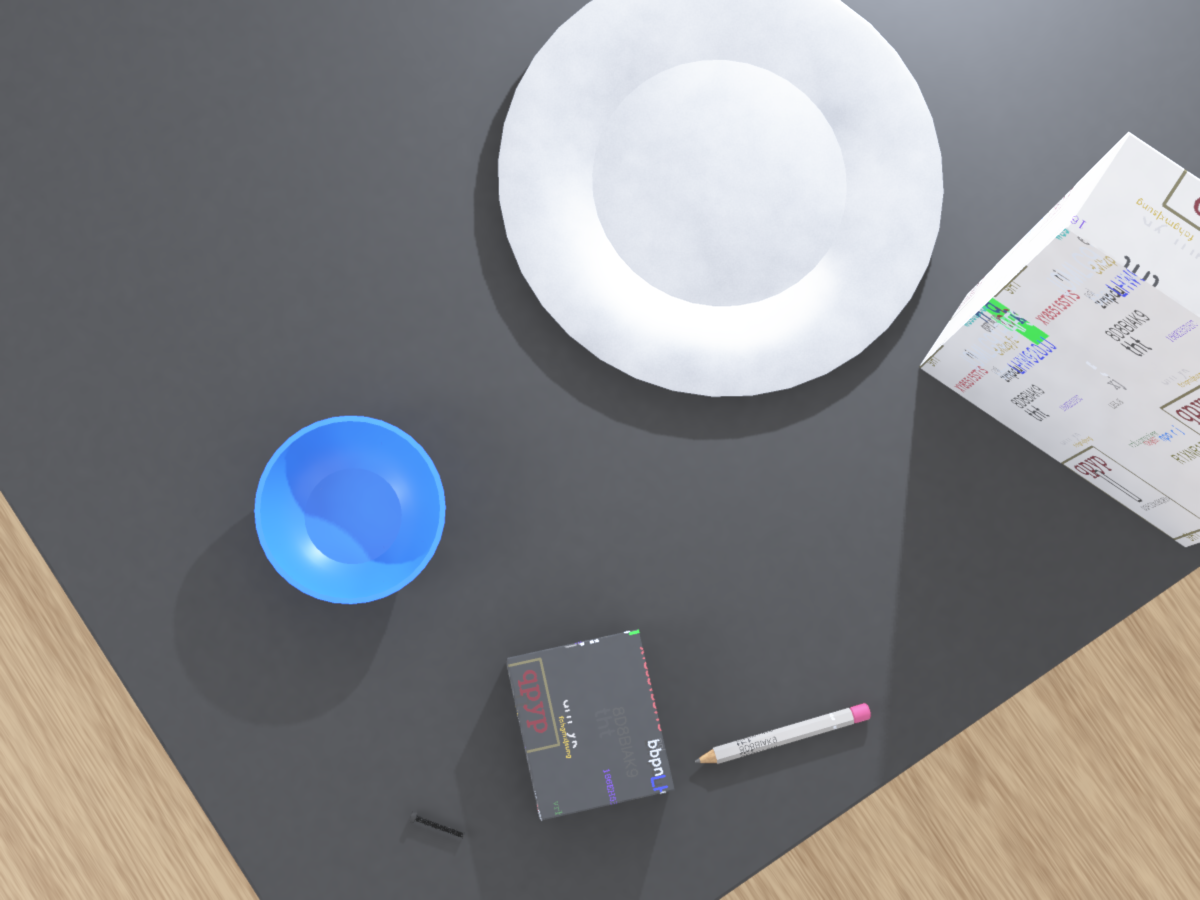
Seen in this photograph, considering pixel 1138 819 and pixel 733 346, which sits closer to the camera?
pixel 733 346

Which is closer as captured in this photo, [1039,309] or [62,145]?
[1039,309]

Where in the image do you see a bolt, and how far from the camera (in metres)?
(434,825), 1.172 metres

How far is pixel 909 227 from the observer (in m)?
1.236

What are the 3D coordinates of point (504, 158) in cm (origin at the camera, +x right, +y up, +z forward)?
(-5.6, 17.0, 122.5)

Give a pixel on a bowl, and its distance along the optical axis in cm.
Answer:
[350,509], 119.8 cm

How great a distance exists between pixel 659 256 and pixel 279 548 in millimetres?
279

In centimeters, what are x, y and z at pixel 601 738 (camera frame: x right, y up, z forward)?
(0.1, -16.0, 115.9)

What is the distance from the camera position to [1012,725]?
2120mm

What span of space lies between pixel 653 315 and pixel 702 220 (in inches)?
2.61

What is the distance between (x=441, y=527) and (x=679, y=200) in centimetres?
24.4

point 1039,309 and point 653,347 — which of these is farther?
point 653,347

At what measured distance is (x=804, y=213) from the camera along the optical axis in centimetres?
124.3

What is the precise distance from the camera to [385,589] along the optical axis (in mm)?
1166

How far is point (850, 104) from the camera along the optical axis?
4.102ft

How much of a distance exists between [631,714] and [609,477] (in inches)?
5.56

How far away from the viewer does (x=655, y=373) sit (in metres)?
1.211

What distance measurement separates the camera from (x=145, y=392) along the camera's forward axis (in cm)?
120.6

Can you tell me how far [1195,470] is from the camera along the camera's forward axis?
1.103 metres
